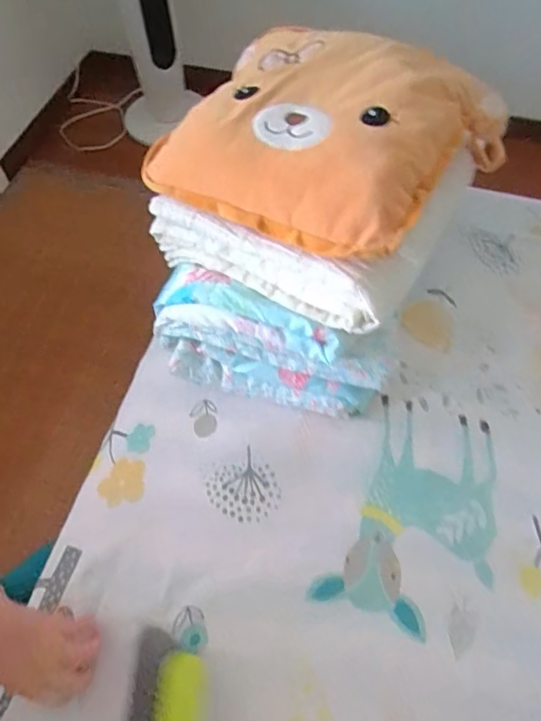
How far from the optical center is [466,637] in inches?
22.41

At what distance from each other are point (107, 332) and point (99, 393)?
18.8cm

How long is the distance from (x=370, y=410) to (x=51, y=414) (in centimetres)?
82.0

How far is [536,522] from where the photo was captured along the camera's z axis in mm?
636

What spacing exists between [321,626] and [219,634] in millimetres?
118

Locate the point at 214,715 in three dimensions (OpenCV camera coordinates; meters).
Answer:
(-0.060, 0.381, 0.549)

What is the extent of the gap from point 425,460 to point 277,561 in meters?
0.232

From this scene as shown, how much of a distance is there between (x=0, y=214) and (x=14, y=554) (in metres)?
0.984

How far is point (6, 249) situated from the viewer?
1.474 meters

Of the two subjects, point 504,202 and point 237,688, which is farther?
point 504,202

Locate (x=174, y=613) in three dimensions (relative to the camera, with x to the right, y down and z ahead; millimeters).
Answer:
(-113, 296, 599)

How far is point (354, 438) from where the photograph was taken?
0.682 metres

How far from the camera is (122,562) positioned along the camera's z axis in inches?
24.49

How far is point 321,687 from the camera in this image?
561 mm

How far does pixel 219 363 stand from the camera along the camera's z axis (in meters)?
0.681

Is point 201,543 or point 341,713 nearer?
point 341,713

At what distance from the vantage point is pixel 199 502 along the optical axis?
0.653 m

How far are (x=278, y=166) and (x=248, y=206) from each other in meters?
0.054

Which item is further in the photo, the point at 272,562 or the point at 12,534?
the point at 12,534

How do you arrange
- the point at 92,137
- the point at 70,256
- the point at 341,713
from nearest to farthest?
1. the point at 341,713
2. the point at 70,256
3. the point at 92,137

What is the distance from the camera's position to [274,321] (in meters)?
0.624

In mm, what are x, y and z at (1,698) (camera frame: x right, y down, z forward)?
(-298, 374, 566)

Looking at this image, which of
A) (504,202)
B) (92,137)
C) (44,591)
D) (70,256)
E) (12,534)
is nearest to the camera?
(44,591)
